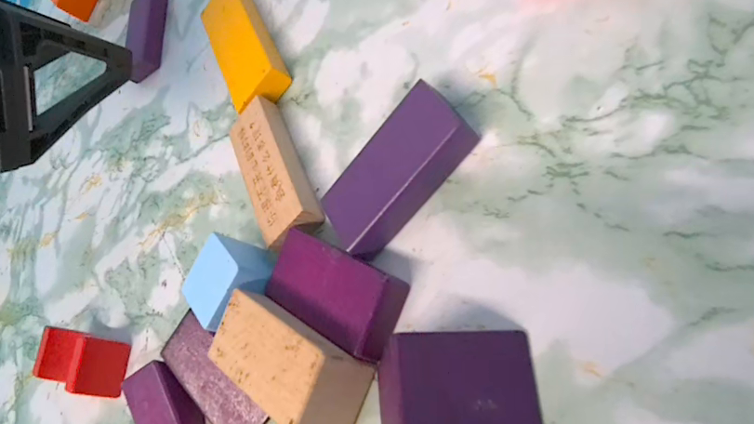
If a robot asked for the item further right, in the camera's view, chose wrongly, which did it take, the tan block at pixel (276, 358) or the purple brick at pixel (425, 141)?
Answer:
The tan block
Suppose the wrist-camera picture is spun 180 degrees. Of the purple brick at pixel (425, 141) or the tan block at pixel (276, 358), which ends up closer to the image's bottom?
Answer:
The purple brick
To keep a tool well away from the tan block at pixel (276, 358), on which side of the purple brick at pixel (425, 141) should it wait, right or left in the image?
Answer:
Right
